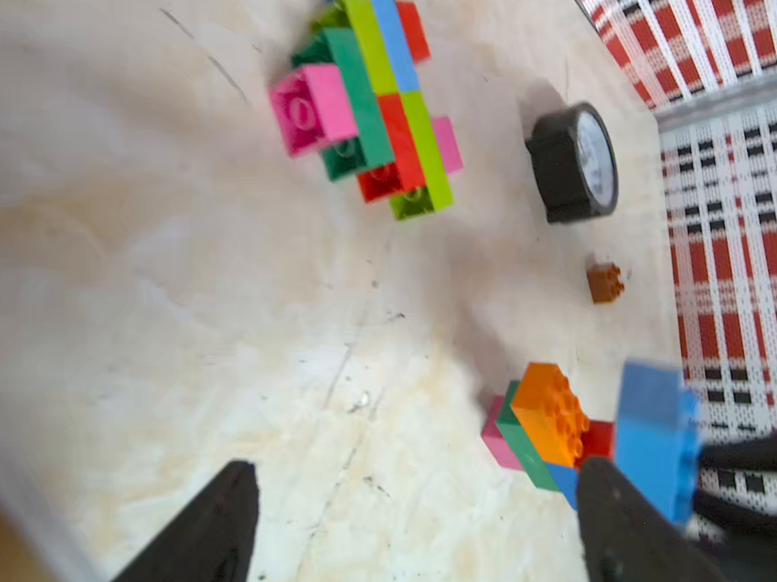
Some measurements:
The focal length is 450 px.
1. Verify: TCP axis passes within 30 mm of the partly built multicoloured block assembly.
No
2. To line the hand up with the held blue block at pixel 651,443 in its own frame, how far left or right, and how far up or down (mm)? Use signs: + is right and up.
77, -36
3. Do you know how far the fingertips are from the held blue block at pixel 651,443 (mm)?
93
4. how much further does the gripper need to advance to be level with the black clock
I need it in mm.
311
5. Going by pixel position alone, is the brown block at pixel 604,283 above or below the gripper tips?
Above
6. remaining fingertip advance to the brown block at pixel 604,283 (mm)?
321
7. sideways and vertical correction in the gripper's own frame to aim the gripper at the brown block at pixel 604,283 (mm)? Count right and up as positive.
191, -165
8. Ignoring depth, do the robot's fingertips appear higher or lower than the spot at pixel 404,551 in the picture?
Higher
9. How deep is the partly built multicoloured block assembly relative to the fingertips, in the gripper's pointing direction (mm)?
167
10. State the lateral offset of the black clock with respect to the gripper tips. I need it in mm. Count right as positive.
139
